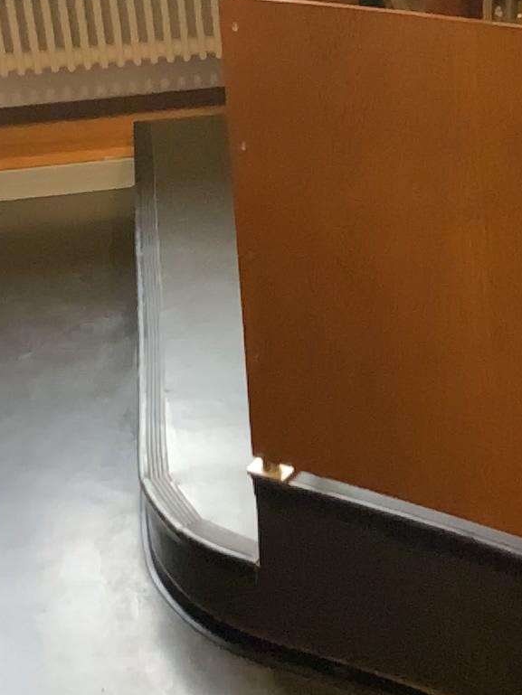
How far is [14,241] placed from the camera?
3.57 metres

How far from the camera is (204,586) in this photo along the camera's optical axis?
2.20 m

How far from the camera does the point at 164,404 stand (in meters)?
2.49

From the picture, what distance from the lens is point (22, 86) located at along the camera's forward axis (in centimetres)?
402

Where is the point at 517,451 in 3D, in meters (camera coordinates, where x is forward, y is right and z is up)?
(1.72, 0.31, -0.12)

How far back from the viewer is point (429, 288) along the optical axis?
1.68 meters

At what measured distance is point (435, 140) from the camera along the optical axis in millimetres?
1591

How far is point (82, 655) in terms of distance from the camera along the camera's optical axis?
2.21 m

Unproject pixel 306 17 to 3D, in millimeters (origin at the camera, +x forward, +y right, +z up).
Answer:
(1627, 52, 376)

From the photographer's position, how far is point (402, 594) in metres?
1.94

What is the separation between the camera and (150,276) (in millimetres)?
2917
